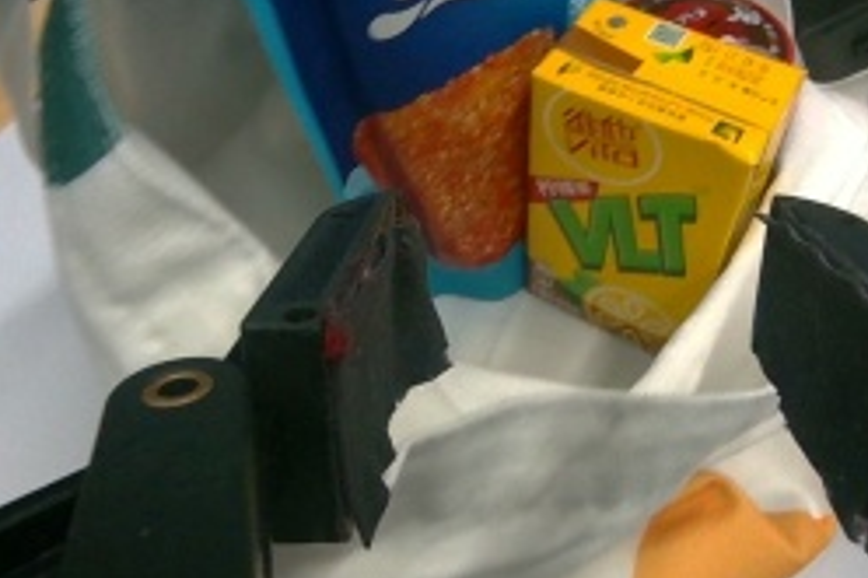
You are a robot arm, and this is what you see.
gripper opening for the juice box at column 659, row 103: 0.06 m.
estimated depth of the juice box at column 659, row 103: 0.19 m.
